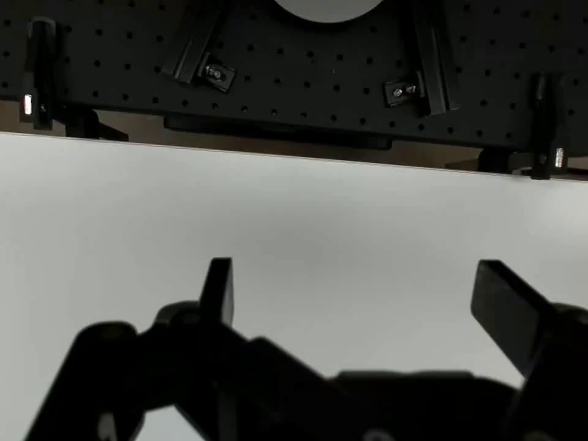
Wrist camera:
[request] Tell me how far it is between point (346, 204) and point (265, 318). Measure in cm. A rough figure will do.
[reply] 16 cm.
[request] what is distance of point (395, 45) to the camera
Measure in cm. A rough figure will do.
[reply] 47 cm.
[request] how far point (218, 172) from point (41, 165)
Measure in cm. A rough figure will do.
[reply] 19 cm.
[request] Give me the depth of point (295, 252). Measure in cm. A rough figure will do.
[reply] 50 cm.
